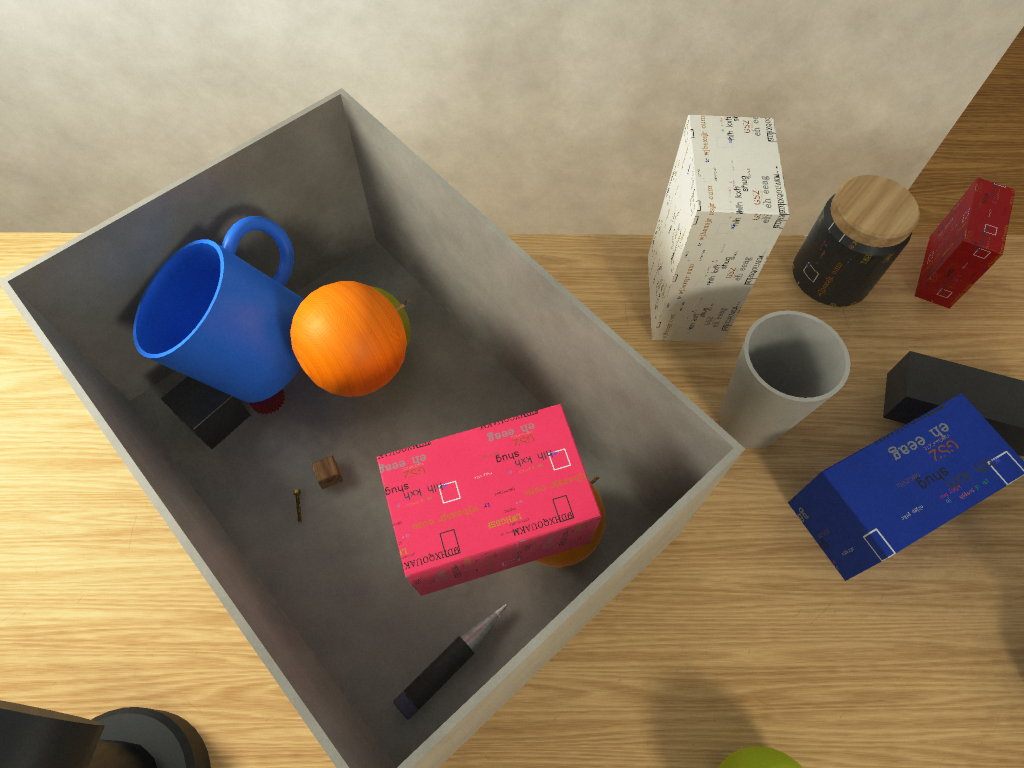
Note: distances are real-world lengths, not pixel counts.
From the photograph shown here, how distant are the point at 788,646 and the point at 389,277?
44.1cm

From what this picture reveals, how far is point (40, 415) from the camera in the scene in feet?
1.952

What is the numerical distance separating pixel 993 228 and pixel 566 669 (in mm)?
489

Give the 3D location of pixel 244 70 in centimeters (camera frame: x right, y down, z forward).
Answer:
(-34.0, -39.9, 92.8)

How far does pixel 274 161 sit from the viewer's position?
1.742 feet

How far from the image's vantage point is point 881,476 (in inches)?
19.87

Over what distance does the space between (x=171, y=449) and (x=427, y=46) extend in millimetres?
590

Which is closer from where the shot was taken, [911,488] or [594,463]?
[911,488]

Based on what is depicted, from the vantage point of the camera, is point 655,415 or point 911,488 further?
point 911,488

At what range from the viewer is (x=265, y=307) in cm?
50.0

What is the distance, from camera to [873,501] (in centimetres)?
49.6

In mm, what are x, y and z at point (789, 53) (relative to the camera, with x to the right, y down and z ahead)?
(346, -412, 910)

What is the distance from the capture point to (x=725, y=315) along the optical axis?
23.43 inches

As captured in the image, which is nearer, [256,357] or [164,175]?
[256,357]

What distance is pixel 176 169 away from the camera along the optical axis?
1.081m

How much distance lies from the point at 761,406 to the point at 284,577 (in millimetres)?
366

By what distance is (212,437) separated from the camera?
570 millimetres
